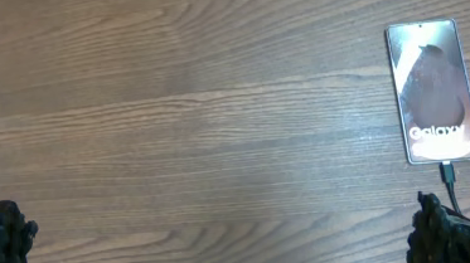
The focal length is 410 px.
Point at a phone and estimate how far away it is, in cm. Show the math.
Pixel: (430, 74)
Endpoints: (420, 22), (446, 160)
Span in the image = √((446 − 420)² + (160 − 22)²) = 140 px
Physical span ≈ 16.3 cm
Distance from the camera = focal length × physical span ÷ span in the image = 410 × 16.3 ÷ 140 = 47.7 cm
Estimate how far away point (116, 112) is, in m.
0.533
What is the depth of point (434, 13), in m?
0.498
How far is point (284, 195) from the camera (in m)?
0.474
